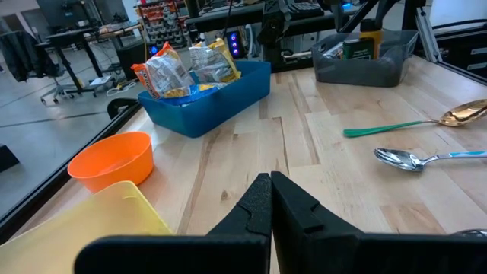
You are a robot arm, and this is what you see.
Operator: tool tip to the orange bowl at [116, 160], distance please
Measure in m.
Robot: 0.380 m
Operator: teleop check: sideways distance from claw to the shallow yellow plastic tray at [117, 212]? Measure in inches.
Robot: 5.8 in to the left
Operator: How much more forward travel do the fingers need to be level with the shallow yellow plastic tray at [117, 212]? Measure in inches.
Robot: 4.8 in
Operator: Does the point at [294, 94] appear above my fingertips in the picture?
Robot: yes
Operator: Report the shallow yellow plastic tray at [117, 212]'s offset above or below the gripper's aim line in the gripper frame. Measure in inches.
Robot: 4.2 in down
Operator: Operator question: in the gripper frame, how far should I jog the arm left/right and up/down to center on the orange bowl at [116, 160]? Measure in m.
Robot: 0.230 m to the left, then 0.119 m down
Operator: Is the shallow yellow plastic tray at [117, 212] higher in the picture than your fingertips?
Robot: no
